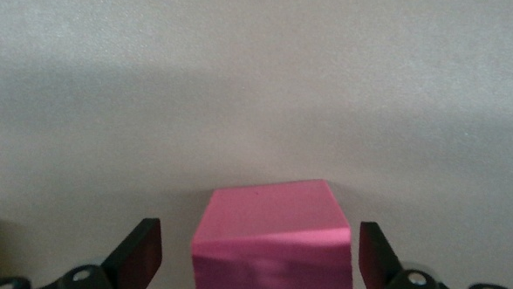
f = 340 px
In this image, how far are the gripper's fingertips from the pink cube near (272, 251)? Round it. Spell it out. Four centimetres
